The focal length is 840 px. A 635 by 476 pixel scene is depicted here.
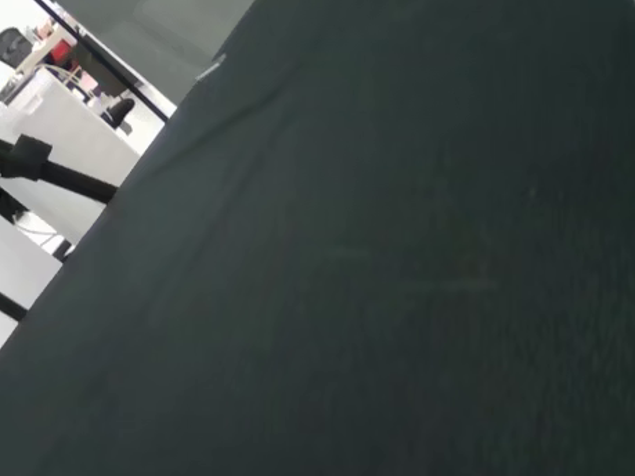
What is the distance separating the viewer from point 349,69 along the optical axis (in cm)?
50.8

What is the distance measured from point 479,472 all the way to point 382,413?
0.048m

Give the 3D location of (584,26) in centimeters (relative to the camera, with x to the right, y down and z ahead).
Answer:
(10.4, -8.2, 33.0)

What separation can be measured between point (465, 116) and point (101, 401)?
8.89 inches

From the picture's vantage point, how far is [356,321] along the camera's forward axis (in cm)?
30.1

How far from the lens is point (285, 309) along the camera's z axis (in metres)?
0.348

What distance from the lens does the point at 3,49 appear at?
563.7 centimetres

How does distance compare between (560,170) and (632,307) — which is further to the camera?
(560,170)

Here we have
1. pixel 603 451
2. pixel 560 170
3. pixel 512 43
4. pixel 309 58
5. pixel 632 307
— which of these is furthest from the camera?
pixel 309 58

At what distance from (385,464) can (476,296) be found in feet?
0.191

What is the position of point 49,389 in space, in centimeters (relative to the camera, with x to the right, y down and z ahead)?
(-15.6, 8.8, 49.5)

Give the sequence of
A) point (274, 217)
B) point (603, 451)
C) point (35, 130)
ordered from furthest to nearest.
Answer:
point (35, 130), point (274, 217), point (603, 451)

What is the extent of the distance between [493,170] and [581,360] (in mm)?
108

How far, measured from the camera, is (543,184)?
27.6cm

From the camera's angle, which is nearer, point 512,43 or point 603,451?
point 603,451

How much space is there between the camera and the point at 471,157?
1.061 ft

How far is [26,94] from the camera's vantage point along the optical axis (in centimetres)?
251.7

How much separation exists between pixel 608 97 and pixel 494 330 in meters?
0.096

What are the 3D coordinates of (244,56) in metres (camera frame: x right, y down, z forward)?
(-0.067, -0.166, 0.761)

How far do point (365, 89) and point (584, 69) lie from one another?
17.1 centimetres

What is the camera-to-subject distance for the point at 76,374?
480mm

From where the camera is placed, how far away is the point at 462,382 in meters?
0.237

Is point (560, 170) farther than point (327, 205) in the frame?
No
